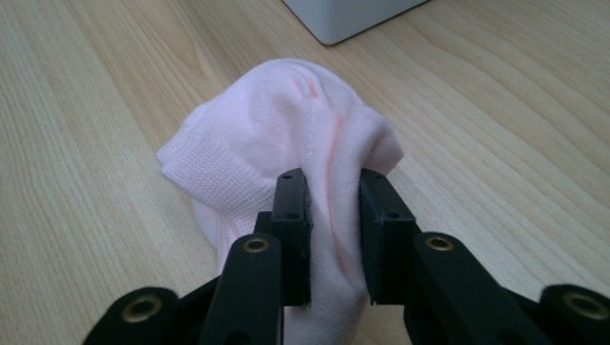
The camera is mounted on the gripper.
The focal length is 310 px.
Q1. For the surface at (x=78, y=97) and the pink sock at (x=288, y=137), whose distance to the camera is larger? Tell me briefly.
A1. Looks like the surface at (x=78, y=97).

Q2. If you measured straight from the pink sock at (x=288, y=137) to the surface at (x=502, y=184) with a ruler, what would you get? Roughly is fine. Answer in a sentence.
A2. I'd say 95 millimetres.

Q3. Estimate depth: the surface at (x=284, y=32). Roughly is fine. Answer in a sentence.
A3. That's 170 millimetres.

